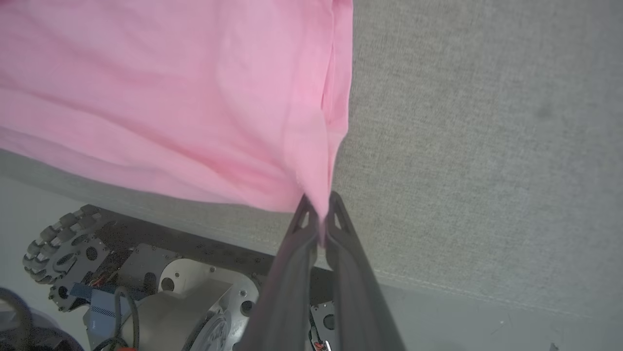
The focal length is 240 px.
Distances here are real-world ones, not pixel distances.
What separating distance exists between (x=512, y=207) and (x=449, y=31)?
0.107 meters

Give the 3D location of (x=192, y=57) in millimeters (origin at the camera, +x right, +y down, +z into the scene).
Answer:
(-70, -68, 139)

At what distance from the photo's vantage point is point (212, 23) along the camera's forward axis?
0.443 ft

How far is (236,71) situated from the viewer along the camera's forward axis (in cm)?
13.3

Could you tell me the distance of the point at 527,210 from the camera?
13.8cm

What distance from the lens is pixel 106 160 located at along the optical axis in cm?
14.0

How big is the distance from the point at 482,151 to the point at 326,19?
11.4 centimetres

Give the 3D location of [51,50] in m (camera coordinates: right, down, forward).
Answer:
(-0.165, -0.078, 0.142)

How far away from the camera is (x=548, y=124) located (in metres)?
0.133

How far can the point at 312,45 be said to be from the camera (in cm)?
12.7

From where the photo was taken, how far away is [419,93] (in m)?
0.138

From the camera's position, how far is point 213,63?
0.448 feet

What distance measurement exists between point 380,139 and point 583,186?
0.120 m

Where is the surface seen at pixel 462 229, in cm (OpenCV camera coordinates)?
(8.9, 3.3, 14.3)

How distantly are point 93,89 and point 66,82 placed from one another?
0.019 metres

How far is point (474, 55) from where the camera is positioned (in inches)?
5.25

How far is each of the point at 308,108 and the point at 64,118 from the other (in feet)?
0.494

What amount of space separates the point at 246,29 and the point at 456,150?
136mm
